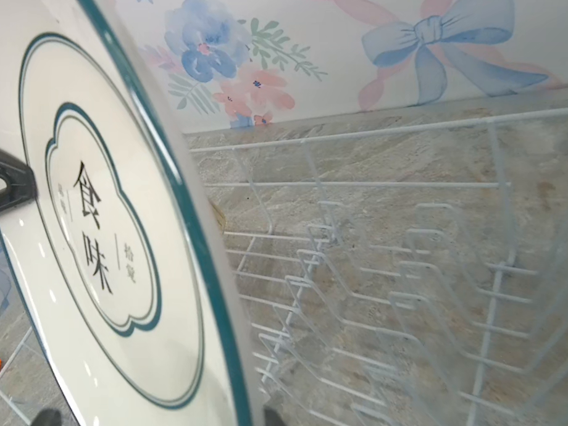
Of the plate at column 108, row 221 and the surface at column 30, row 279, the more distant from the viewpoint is the surface at column 30, row 279.
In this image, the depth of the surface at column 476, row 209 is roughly 44.3 cm.
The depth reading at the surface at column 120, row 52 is 5.7 cm.
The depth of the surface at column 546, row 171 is 44.1 cm.
